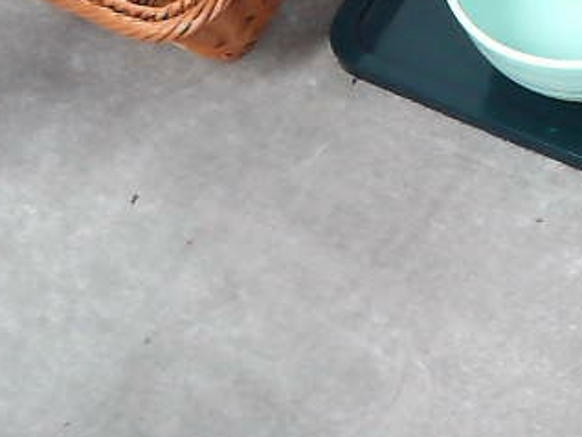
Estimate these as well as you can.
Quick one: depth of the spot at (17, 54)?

The spot at (17, 54) sits about 496 mm away.

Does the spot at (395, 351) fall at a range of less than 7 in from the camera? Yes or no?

no

